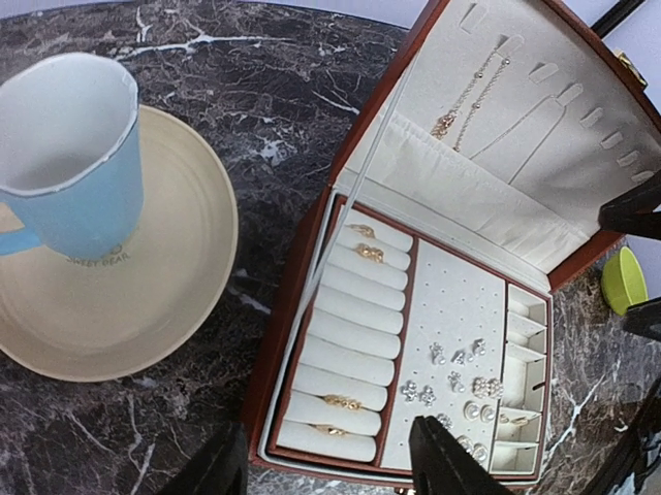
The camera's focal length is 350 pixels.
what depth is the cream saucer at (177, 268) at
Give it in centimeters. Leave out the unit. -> 22.2
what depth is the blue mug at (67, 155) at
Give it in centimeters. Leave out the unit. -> 17.2
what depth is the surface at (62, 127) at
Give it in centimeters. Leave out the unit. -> 15.3
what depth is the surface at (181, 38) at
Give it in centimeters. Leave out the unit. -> 30.5
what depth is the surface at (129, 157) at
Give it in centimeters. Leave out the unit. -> 14.0
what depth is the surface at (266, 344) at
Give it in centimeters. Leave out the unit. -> 20.9
